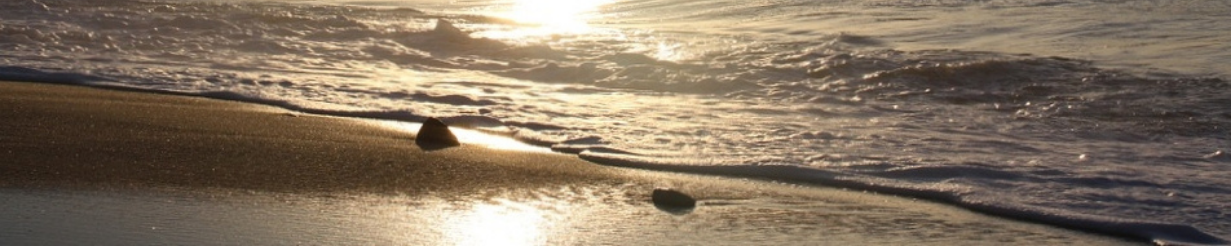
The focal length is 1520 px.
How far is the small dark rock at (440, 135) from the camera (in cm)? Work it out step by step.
Edges: (414, 141), (459, 141)
Actual size ≈ 18.6 cm
Size in the image = 459 - 414 = 45 px
Distance from the camera = focal length * actual size / size in the image = 1520 * 18.6 / 45 = 628.3 cm
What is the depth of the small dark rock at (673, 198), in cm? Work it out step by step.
Edges: (650, 196), (696, 200)
Actual size ≈ 15.3 cm
Size in the image = sqrt((696 - 650)^2 + (200 - 196)^2) = 46 px
Distance from the camera = focal length * actual size / size in the image = 1520 * 15.3 / 46 = 505.6 cm
